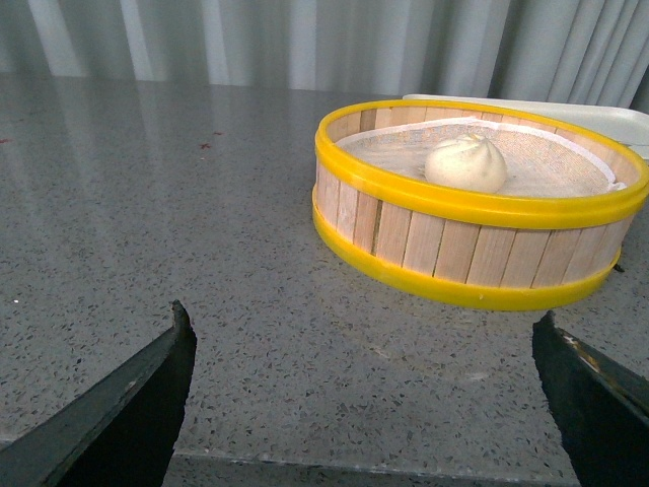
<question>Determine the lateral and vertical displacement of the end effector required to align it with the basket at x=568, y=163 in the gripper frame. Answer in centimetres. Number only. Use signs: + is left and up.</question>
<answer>[-19.4, -3.5]</answer>
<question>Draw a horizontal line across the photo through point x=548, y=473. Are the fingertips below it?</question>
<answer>no</answer>
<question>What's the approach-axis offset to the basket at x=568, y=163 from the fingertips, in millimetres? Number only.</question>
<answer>245</answer>
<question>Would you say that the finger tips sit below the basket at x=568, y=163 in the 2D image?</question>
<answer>yes</answer>
